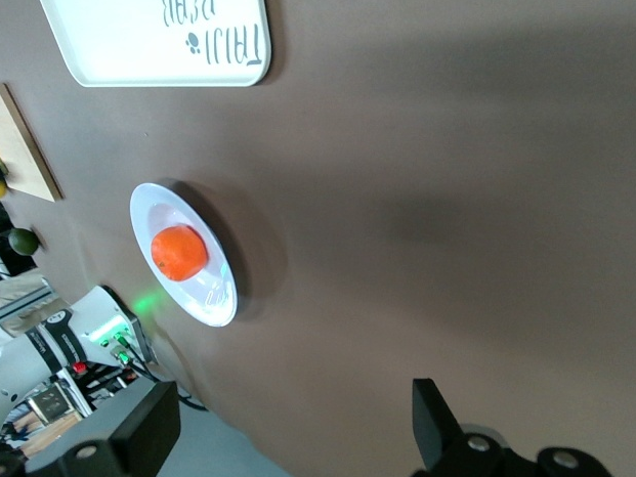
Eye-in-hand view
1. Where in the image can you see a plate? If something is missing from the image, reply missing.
(213, 295)
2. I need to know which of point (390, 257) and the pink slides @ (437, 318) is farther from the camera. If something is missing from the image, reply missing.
missing
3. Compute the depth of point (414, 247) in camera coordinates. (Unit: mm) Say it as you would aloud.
Three hundred twenty-five millimetres
